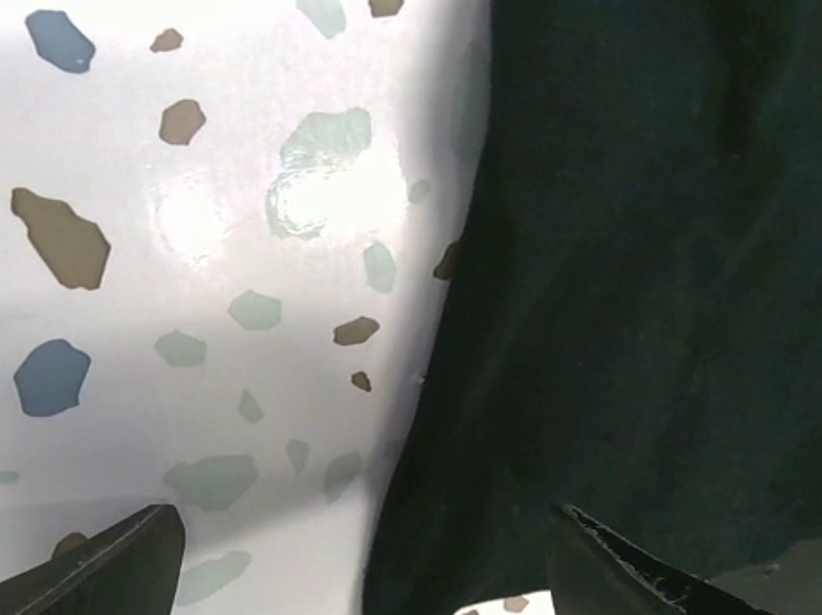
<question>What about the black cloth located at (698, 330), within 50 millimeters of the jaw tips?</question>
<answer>No.</answer>
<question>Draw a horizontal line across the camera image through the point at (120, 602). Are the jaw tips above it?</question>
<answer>Yes.</answer>
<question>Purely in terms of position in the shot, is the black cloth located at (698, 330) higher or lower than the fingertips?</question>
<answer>Higher.</answer>
